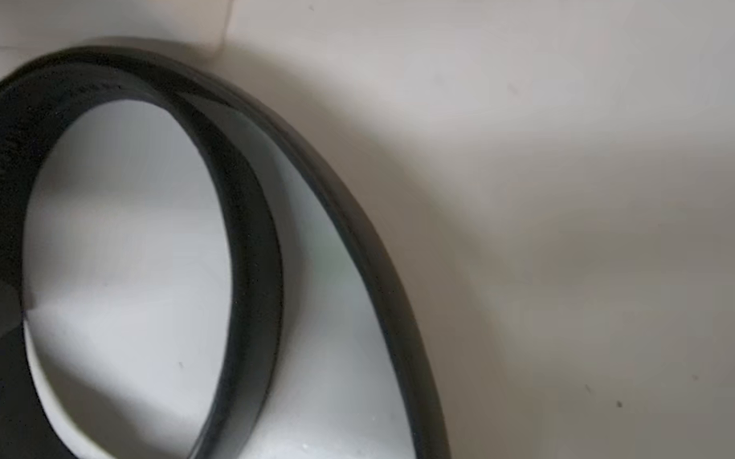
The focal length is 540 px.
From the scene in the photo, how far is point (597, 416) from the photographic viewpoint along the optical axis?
15.8 centimetres

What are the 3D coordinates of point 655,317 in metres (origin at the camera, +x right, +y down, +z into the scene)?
(0.073, 0.023, 0.159)

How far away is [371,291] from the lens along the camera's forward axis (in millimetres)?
154

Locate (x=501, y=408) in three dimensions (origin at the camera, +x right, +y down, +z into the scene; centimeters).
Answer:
(3.6, 4.8, 16.3)

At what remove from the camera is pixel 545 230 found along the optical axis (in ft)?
0.550

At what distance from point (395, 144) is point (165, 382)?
0.112 m

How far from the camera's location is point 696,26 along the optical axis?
0.554ft

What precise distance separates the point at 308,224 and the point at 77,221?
3.93 inches

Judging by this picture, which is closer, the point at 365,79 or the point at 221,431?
the point at 221,431

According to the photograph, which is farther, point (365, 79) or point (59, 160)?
point (59, 160)

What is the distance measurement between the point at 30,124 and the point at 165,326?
0.314 feet

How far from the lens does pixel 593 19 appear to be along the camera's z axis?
0.174 m

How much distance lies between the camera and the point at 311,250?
7.10 inches

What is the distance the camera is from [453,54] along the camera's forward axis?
181 mm

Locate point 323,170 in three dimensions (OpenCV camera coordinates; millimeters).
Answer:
(-15, -17, 173)

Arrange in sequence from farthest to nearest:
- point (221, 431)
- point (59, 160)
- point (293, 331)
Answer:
point (59, 160), point (293, 331), point (221, 431)

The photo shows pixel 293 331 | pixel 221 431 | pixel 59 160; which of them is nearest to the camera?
pixel 221 431

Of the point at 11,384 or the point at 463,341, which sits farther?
the point at 11,384

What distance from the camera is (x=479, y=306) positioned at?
16.8 centimetres

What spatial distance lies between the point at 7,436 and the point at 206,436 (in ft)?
0.313

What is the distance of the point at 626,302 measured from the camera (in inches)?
6.35

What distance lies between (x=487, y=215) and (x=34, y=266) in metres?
0.177
